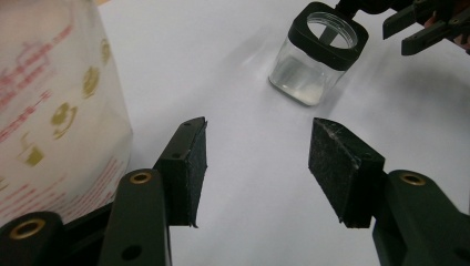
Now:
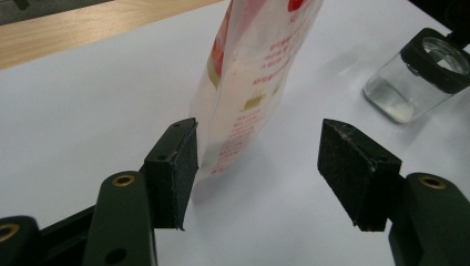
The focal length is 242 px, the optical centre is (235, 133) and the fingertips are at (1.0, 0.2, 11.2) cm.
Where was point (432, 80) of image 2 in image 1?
[322, 60]
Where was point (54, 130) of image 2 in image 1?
out of view
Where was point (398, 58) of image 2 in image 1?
[288, 41]
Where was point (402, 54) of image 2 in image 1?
[290, 38]
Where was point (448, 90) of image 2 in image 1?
[338, 68]
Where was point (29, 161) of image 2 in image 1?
out of view
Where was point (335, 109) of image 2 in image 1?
[240, 104]
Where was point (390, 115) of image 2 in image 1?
[299, 100]
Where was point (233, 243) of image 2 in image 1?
out of view
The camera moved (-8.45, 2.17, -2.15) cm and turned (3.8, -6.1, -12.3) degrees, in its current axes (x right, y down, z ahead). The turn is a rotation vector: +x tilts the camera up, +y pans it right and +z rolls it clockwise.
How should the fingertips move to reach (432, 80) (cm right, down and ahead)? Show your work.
In image 1: (322, 60)
Lens distortion: small
Corrected for the turn = (322, 60) rotated by (-3.8, 6.1, 12.3) degrees = (363, 98)
Disparity in x = 363 - 432 = -69 px
Pixels from centre = 363 - 235 = 128 px
Depth = (focal length · move right - pixels from centre · move ahead) / disparity = (242 · (-8.45) - 128 · (-2.15)) / (-69) = (-2044.9 - (-275.2)) / (-69) = -1769.7 / (-69) = 25.6 cm
Right of the camera ≈ 21.2 cm
Down from the camera ≈ -5.6 cm
Offset = (right, down, depth) - fingertips = (21.2, -5.6, 25.6) - (1.0, 0.2, 11.2) = (20.2, -5.8, 14.4) cm
Would the fingertips close on that exact spot? no
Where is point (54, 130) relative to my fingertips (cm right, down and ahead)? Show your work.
In image 1: out of view, so can't triangulate
Depth ≈ 20.0 cm
Right of the camera = (x - centre x) · depth / focal length = (54 - 235) · 20.0 / 242 = -15.0 cm
Down from the camera = (y - centre y) · depth / focal length = (130 - 133) · 20.0 / 242 = -0.2 cm
Offset = (right, down, depth) - fingertips = (-15.0, -0.2, 20.0) - (1.0, 0.2, 11.2) = (-16.0, -0.4, 8.8) cm
Would the fingertips close on that exact spot? no
